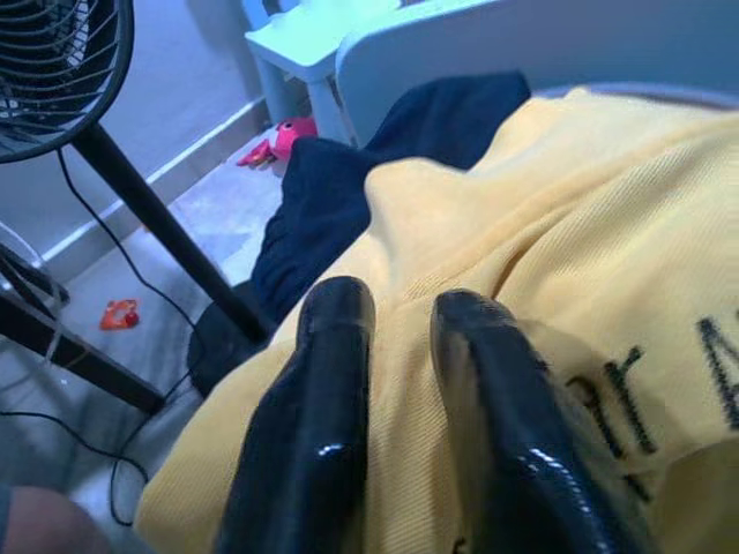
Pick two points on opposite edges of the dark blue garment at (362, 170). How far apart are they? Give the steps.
Actual size ≈ 15.2 cm
Endpoints: (258, 256), (479, 76)
Apparent size = √((479 − 258)² + (256 − 76)²) = 285 px
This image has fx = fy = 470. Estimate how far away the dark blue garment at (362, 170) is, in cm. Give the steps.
Distance from the camera = focal length × actual size / apparent size = 470 × 15.2 / 285 = 25.1 cm
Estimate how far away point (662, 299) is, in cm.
9.4
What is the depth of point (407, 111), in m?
0.260
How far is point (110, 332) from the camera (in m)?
1.051
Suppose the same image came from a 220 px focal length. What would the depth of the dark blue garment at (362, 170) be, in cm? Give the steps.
Distance from the camera = focal length × actual size / apparent size = 220 × 15.2 / 285 = 11.7 cm
